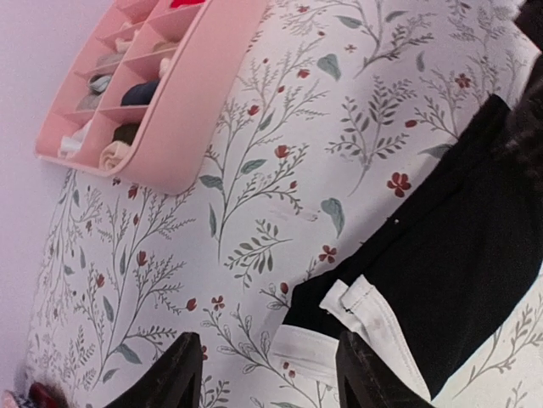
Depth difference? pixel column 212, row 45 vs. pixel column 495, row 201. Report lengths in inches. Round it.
3 inches
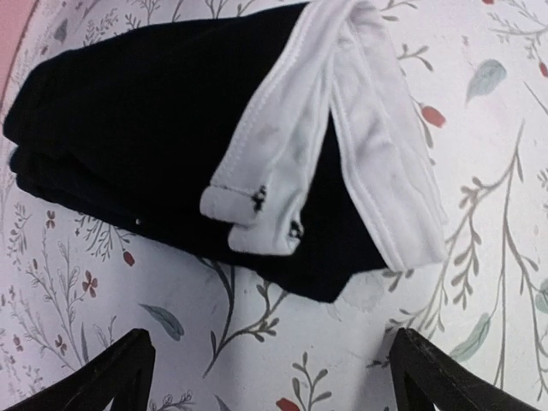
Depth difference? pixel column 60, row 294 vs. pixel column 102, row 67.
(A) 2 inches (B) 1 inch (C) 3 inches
B
